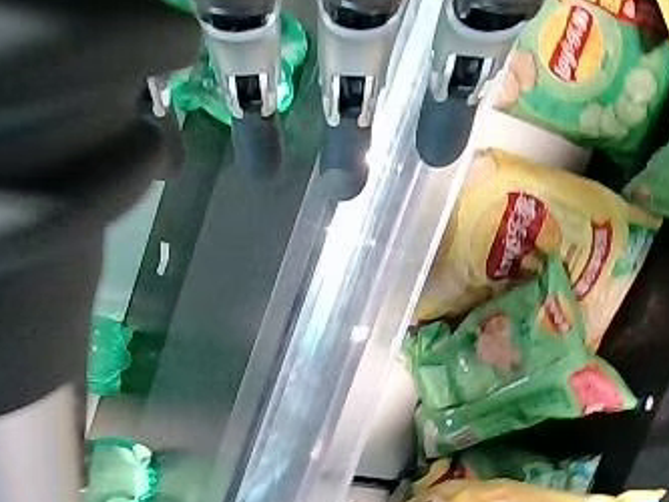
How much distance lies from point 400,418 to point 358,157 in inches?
18.66

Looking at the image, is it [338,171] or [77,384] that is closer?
[77,384]

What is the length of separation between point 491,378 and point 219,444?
335 mm

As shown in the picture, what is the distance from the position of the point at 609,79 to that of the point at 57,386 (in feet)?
2.02

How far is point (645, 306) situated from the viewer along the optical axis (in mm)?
567

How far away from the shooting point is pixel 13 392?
0.196ft

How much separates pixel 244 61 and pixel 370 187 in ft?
0.30

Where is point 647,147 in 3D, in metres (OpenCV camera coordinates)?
(0.271, -0.087, 0.617)

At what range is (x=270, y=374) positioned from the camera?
9.19 inches

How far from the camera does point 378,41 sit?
14.4 cm

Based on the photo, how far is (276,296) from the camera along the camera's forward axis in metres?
0.25

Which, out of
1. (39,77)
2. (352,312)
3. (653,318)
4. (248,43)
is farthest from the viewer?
(653,318)

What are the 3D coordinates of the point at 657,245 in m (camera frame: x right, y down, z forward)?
(0.264, -0.001, 0.574)

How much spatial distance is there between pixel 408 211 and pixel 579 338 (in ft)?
1.15

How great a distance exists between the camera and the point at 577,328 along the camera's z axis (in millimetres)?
535

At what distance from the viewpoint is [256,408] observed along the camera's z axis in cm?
23.3

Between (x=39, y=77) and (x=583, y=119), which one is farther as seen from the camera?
(x=583, y=119)

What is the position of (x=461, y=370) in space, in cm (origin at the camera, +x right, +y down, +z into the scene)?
(10.5, 10.1, 54.5)

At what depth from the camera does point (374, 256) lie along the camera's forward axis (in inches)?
9.24

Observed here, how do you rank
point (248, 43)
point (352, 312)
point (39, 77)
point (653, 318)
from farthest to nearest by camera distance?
point (653, 318) → point (352, 312) → point (248, 43) → point (39, 77)

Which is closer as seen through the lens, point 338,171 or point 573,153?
point 338,171

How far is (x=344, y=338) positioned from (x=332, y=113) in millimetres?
97

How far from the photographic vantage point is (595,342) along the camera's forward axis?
57.7 centimetres
